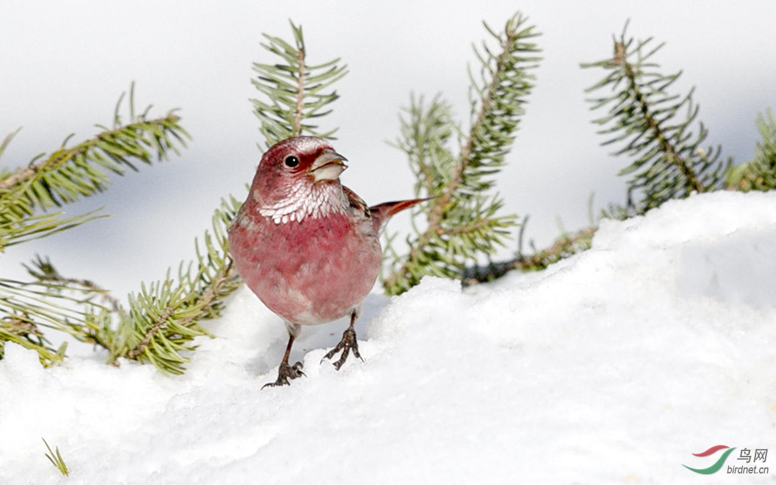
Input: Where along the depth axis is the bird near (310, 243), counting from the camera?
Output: 0.462 metres
